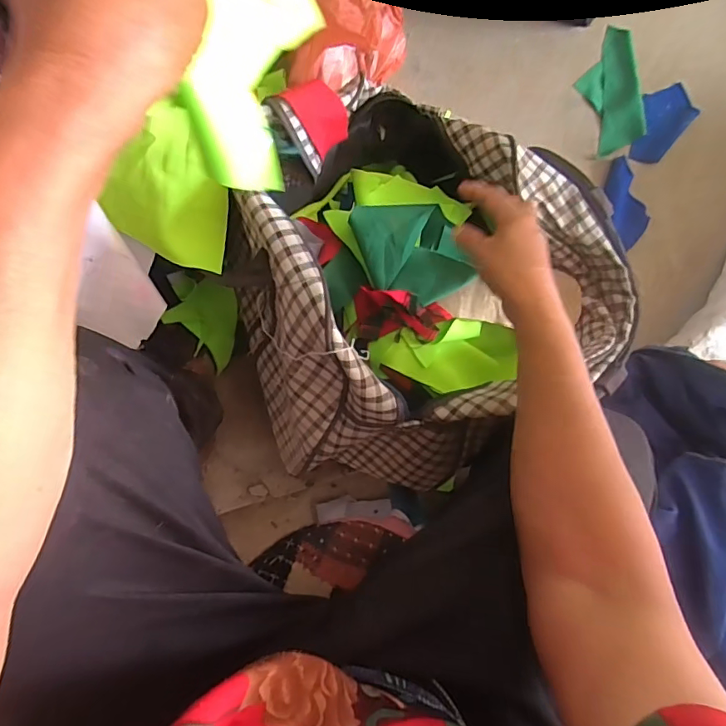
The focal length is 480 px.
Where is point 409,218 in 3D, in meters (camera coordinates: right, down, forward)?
(0.050, -0.156, 0.519)

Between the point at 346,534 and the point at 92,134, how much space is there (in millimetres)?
405

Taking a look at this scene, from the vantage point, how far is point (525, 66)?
0.72 metres

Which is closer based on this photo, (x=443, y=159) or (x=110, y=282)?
(x=110, y=282)

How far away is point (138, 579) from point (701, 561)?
1.727 feet

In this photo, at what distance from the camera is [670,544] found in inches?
20.08

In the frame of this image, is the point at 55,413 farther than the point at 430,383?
No

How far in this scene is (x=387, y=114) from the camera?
56.4cm

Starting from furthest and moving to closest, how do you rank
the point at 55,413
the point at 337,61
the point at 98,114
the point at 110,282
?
1. the point at 337,61
2. the point at 110,282
3. the point at 55,413
4. the point at 98,114

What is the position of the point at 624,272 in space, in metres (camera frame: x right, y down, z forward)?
(0.280, -0.098, 0.517)

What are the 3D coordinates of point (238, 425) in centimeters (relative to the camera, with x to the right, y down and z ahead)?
(-16.3, 8.2, 63.4)

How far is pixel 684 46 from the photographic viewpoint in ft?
2.42

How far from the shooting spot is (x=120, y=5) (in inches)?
6.42

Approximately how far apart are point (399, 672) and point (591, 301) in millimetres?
423

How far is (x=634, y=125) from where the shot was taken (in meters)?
0.72

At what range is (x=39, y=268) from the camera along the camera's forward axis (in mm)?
166

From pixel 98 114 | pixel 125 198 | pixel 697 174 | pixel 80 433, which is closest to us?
pixel 98 114

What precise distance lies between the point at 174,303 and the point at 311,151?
8.95 inches

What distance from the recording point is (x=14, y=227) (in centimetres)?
15.7

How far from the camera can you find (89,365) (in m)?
0.24

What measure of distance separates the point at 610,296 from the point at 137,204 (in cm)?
50.1

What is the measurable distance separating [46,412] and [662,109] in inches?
34.90

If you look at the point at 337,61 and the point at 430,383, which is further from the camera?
the point at 337,61
